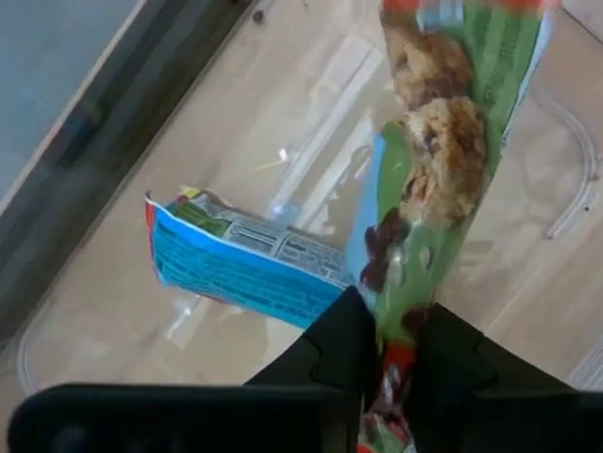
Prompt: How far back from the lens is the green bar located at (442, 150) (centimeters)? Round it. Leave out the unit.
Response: 7

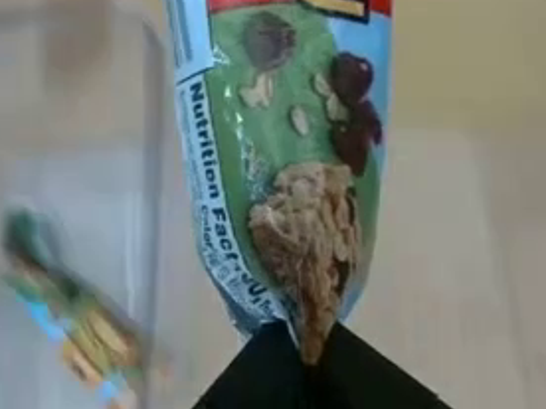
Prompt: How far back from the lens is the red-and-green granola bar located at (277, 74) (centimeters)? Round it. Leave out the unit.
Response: 10

